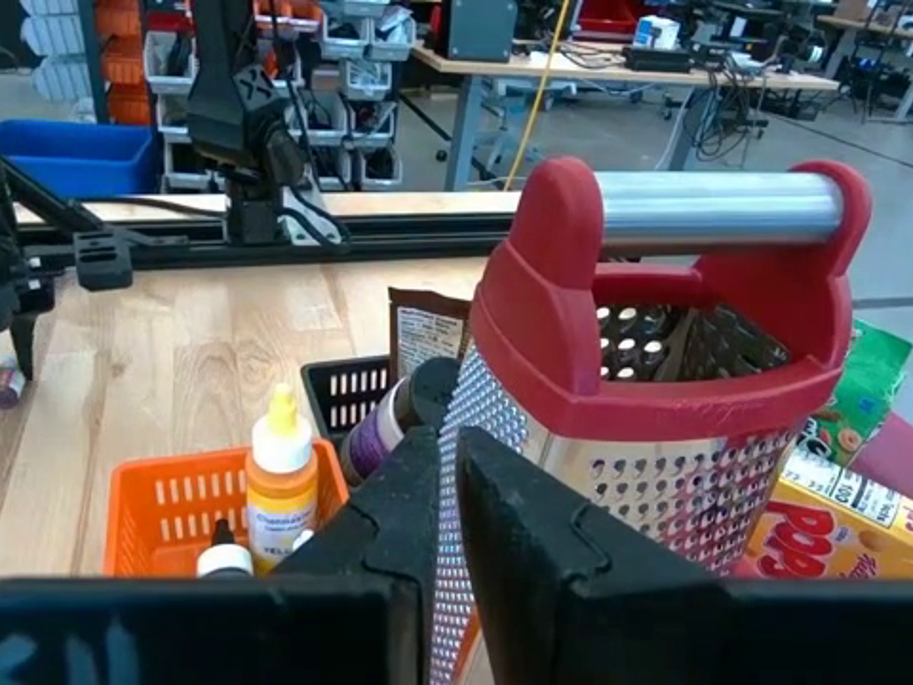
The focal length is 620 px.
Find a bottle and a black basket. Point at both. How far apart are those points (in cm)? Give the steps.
Bottle: pixel (280, 465), depth ≈ 28.0 cm
Black basket: pixel (349, 381), depth ≈ 40.6 cm
Gap in the image plane ≈ 4.0 cm
Depth gap = 40.6 - 28.0 = 12.6 cm
Total distance = √(gap in the image plane² + depth gap²) = √(4.0² + 12.6²) = 13.2 cm
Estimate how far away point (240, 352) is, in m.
0.491
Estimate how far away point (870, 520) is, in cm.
29.3
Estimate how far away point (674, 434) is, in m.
0.181
